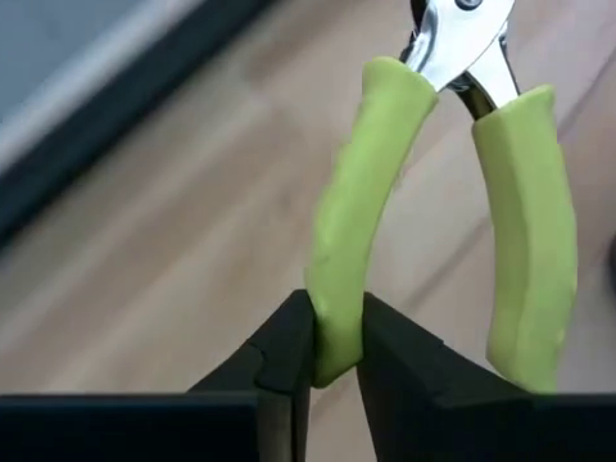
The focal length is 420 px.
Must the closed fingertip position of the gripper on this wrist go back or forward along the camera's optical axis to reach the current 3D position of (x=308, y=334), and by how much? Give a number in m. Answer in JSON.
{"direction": "back", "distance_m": 0.029}

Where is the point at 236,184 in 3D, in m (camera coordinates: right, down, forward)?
(-0.030, -0.020, 0.176)

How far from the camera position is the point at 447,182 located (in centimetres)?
18.5

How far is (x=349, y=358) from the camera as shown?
0.092 meters

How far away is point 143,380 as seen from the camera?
0.530ft

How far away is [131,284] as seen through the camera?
6.54 inches

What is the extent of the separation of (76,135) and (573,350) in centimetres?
22.5

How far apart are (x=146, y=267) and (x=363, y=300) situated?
0.106 meters

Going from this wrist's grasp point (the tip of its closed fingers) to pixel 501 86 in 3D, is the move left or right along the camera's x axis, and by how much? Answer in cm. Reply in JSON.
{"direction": "right", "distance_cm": 3.9}

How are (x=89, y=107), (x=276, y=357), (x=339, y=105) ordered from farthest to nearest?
1. (x=339, y=105)
2. (x=89, y=107)
3. (x=276, y=357)

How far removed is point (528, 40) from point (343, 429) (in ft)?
0.636

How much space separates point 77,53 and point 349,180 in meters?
0.152

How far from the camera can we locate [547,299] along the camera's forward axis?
0.101 metres

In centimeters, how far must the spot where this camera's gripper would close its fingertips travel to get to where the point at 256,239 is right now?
7.1

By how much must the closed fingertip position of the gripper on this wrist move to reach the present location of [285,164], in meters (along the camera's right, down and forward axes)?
(-0.016, -0.048, 0.069)

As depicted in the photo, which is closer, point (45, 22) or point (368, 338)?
point (368, 338)

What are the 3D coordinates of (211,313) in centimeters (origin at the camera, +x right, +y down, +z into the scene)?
(-4.0, 3.4, 16.7)

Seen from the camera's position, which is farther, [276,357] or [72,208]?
[72,208]

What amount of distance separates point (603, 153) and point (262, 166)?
156mm

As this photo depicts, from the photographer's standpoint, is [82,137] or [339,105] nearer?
[82,137]

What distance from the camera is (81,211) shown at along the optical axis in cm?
16.8

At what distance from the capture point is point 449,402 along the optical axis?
0.183 ft

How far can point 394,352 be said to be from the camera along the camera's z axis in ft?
0.238

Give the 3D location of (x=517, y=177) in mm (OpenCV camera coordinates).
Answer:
(50, -13, 101)

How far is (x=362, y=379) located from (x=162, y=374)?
0.102 meters

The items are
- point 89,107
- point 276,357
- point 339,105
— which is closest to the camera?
point 276,357

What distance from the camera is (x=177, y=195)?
0.566 ft
